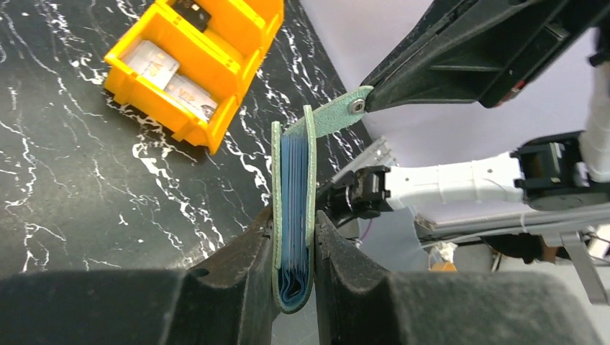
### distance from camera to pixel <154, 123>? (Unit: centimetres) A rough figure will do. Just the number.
45

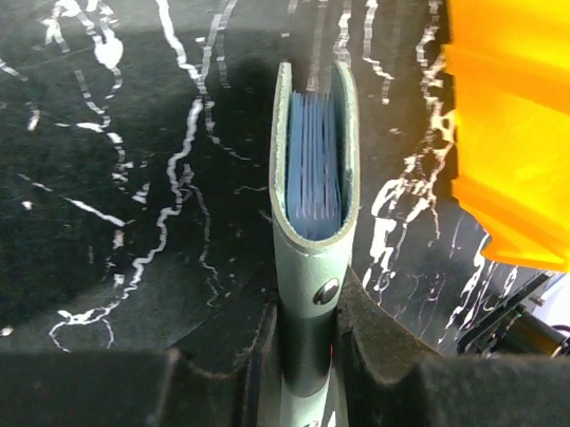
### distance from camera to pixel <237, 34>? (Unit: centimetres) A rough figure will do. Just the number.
13

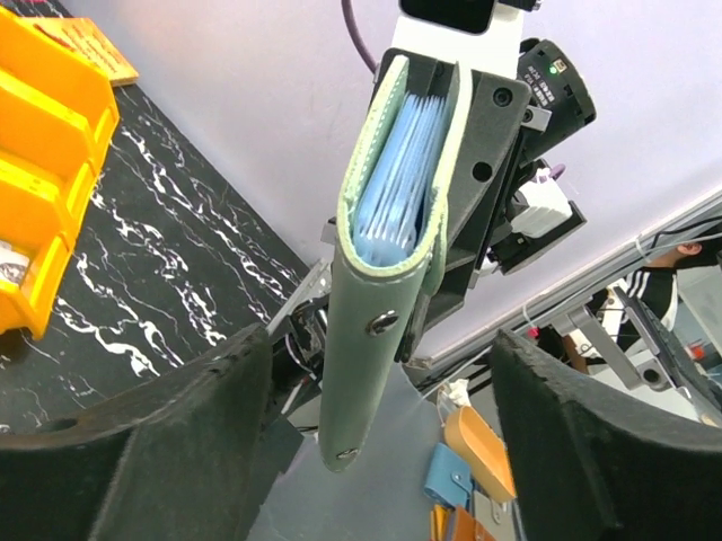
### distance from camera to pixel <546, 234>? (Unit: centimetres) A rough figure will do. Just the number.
53

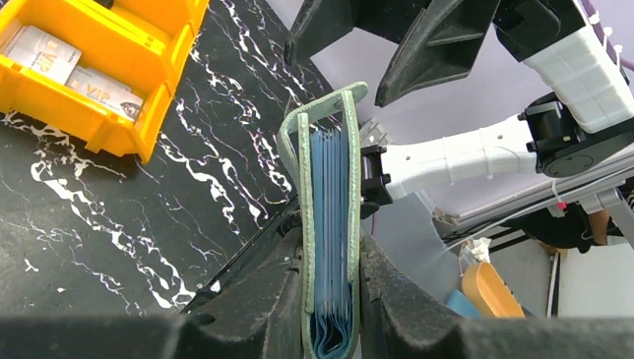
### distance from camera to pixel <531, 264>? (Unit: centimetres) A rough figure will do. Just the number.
275

